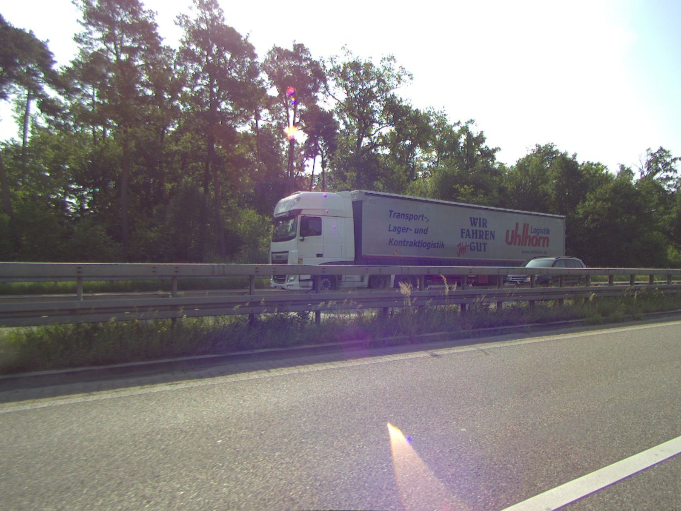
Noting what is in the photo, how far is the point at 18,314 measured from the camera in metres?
5.60

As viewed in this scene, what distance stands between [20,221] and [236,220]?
1685 centimetres

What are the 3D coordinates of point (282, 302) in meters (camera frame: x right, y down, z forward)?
(-1.02, 0.80, 7.39)

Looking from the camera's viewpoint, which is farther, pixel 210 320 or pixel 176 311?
pixel 210 320

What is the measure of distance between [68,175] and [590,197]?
6207 cm

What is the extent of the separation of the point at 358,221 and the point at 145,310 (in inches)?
436

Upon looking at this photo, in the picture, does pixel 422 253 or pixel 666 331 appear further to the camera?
pixel 422 253

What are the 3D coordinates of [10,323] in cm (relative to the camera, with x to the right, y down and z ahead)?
(-438, 87, 561)

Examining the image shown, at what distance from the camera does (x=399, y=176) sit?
40.9 m

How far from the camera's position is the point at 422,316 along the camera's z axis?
336 inches

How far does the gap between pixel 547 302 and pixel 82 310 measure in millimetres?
10708

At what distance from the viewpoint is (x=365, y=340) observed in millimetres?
7303

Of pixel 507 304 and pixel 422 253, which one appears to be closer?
pixel 507 304

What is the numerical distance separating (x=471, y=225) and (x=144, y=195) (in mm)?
46678

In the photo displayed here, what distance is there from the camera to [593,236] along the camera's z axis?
57.8 metres

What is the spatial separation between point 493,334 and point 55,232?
3184 cm

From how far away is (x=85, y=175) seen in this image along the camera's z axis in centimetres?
4617

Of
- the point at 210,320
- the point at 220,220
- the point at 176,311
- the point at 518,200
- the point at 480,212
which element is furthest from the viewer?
the point at 518,200

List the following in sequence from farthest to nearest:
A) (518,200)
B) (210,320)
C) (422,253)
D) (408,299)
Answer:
1. (518,200)
2. (422,253)
3. (408,299)
4. (210,320)

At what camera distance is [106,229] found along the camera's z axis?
35.4 meters

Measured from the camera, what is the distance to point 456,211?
19.1 meters

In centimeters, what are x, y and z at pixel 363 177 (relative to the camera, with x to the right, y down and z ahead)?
(211, -668, 3766)

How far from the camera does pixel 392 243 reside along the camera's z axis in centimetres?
1727
